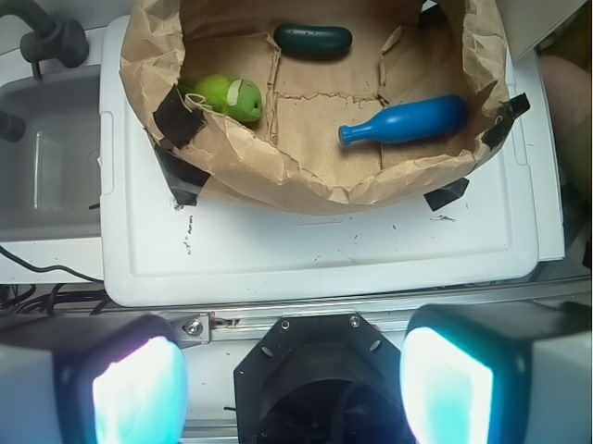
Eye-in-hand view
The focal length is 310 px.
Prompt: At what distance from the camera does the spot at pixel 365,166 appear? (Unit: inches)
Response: approximately 10.8 in

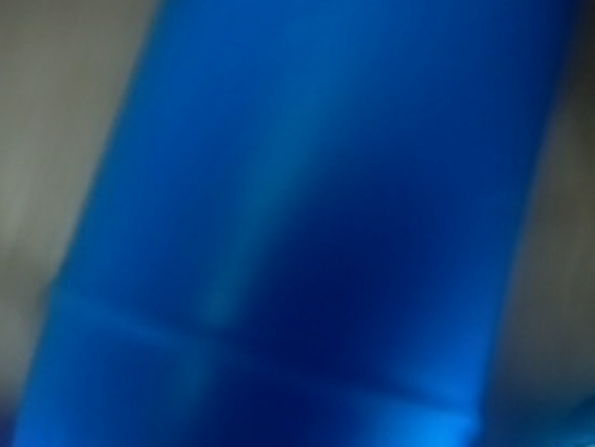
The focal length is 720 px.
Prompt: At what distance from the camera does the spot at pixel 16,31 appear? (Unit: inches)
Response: approximately 2.8 in

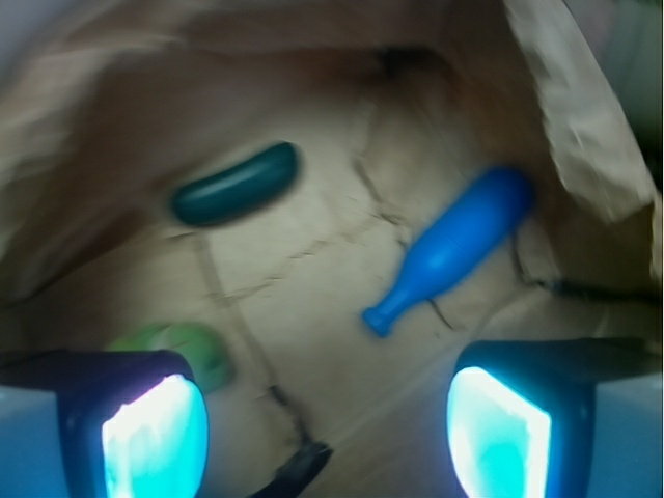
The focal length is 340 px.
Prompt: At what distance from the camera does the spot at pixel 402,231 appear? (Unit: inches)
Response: approximately 7.5 in

